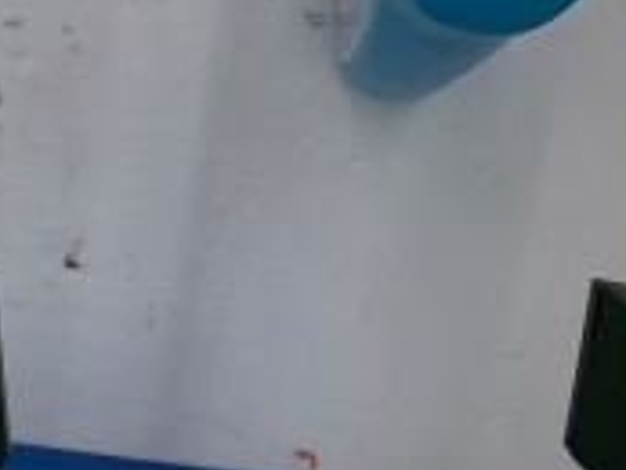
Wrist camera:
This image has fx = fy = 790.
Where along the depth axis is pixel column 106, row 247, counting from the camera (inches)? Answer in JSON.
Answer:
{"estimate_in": 13.2}
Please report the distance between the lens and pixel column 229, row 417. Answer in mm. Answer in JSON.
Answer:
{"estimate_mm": 345}
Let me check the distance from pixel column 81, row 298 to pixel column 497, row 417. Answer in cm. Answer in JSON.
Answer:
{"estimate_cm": 19.1}
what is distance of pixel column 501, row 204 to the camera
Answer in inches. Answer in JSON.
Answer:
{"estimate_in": 13.5}
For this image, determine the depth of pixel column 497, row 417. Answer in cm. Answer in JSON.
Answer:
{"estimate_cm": 35.1}
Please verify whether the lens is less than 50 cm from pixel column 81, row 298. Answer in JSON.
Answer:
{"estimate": true}
